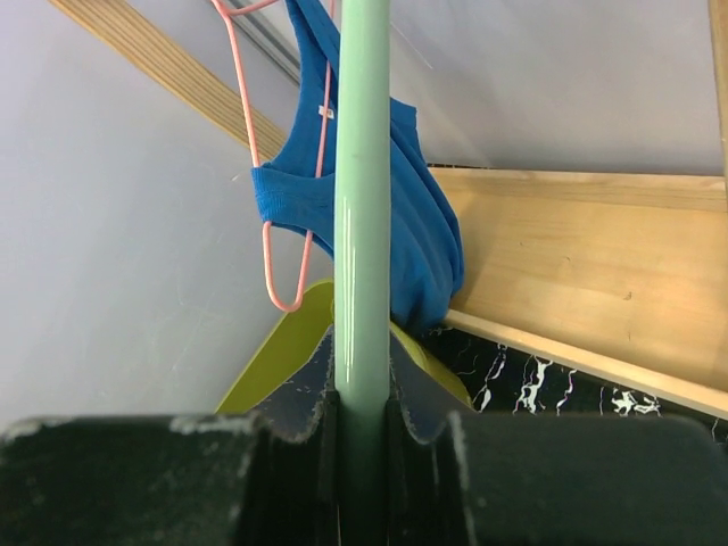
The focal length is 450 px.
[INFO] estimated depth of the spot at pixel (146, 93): 56.8 cm.
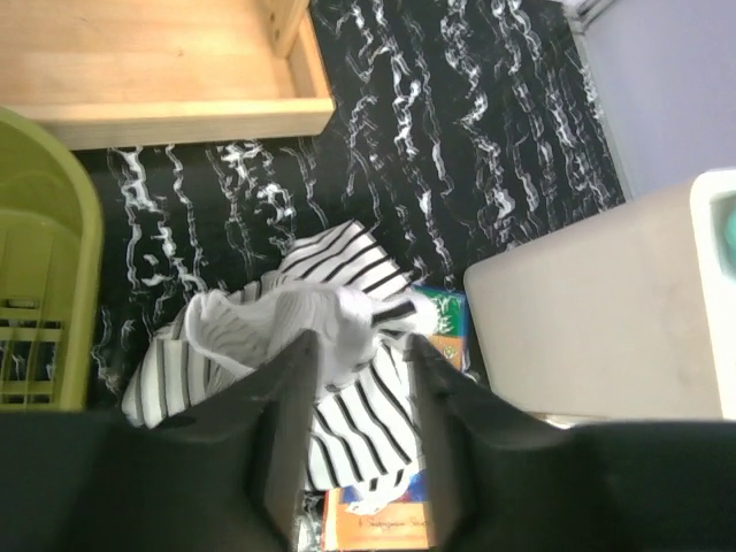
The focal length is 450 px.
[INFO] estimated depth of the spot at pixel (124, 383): 39.3 cm.
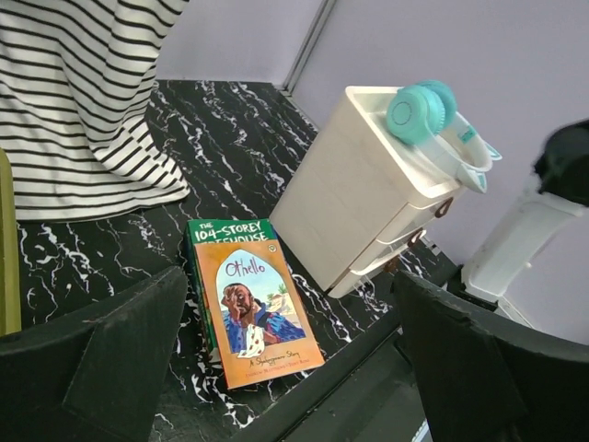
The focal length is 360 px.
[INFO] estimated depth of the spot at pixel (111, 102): 45.8 cm.
